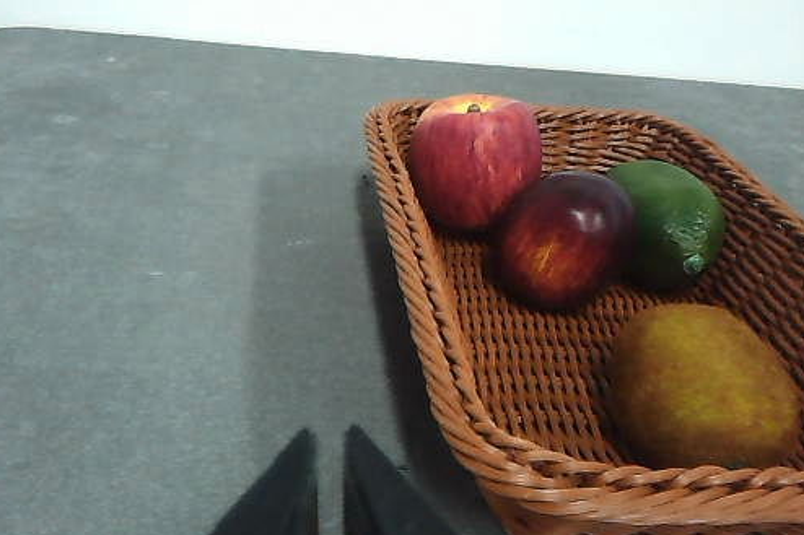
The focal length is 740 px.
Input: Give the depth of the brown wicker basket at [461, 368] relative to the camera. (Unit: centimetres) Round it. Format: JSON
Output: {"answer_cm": 23}
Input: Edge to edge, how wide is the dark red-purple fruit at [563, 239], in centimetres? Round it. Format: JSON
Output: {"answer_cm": 7}
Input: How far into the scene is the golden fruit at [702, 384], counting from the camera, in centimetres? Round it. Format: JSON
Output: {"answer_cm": 25}
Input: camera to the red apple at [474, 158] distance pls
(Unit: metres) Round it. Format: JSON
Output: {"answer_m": 0.36}
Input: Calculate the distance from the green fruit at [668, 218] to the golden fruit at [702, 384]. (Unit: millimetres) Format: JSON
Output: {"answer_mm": 119}
